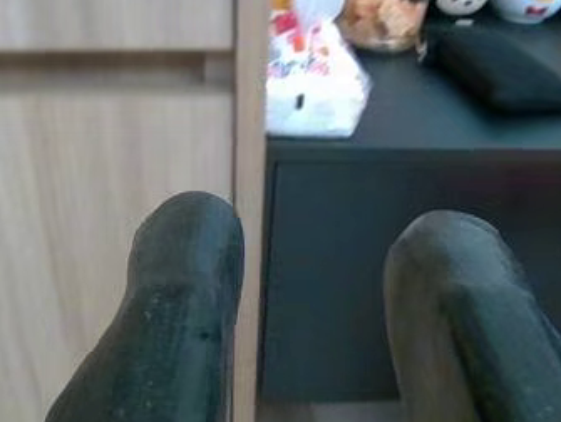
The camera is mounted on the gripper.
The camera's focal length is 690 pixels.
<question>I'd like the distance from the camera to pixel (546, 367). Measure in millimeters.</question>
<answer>64 millimeters</answer>
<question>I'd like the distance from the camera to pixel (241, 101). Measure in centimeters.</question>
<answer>36.5 centimeters</answer>
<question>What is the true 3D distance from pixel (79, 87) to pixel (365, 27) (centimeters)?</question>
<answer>46.9 centimeters</answer>
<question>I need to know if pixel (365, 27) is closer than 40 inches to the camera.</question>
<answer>yep</answer>
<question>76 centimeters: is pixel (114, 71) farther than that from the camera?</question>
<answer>nope</answer>
